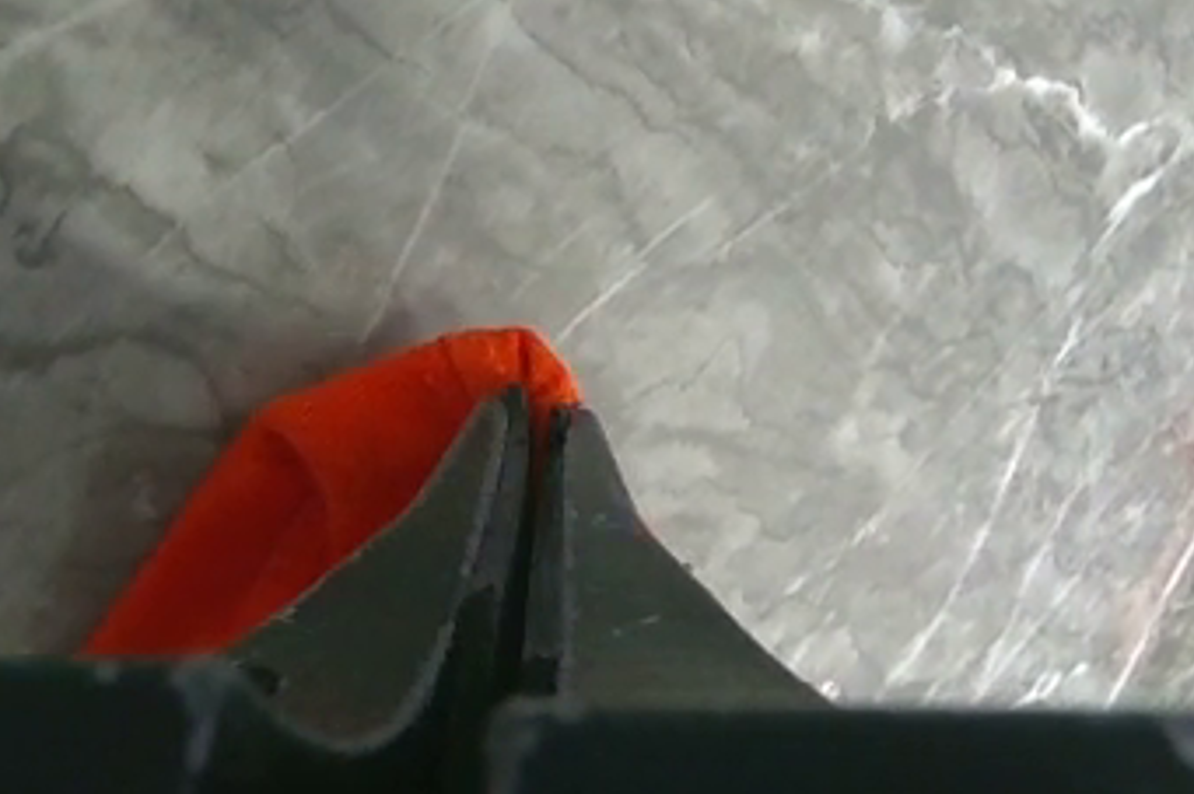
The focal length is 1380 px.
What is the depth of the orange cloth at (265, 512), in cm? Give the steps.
Actual size ≈ 5.9 cm
Opposite edges: (88, 637), (524, 332)
Apparent size = √((524 - 88)² + (637 - 332)²) = 532 px
Distance from the camera = focal length · actual size / apparent size = 1380 · 5.9 / 532 = 15.3 cm
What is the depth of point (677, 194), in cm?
18.9
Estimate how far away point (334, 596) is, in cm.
9.1
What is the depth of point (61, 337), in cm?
13.5
